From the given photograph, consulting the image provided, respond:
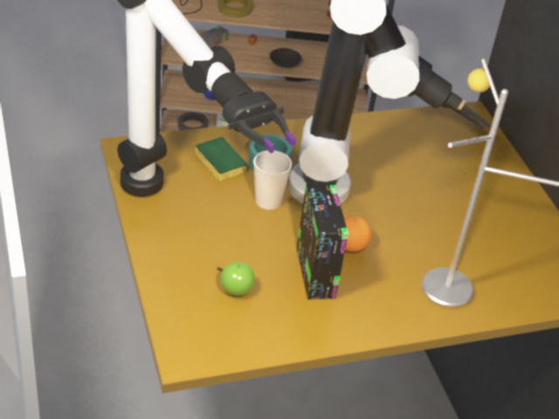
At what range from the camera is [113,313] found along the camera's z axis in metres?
3.187

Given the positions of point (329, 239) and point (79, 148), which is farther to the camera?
point (79, 148)

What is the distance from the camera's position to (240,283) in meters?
2.007

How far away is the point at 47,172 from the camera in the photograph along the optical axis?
365.7 centimetres

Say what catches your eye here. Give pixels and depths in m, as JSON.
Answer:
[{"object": "cup", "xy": [271, 178], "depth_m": 2.178}, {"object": "sponge", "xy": [220, 158], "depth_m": 2.326}]

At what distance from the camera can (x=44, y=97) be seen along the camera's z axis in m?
3.987

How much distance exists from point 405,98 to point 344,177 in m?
1.988

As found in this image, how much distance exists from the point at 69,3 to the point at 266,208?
2.608 m

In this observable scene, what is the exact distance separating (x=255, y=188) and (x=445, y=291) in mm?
470

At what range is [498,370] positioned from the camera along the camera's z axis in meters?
2.727

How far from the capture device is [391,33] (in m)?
2.016

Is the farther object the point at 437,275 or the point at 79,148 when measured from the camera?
the point at 79,148

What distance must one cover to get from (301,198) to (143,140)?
1.221 feet

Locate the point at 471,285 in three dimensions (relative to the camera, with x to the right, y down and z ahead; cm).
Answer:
(39.7, 15.6, 211.5)

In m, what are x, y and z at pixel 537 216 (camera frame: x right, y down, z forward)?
(0.586, 0.017, 2.320)

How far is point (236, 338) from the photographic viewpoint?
6.445ft

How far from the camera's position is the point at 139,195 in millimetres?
2232

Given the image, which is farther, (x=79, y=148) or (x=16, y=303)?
(x=79, y=148)
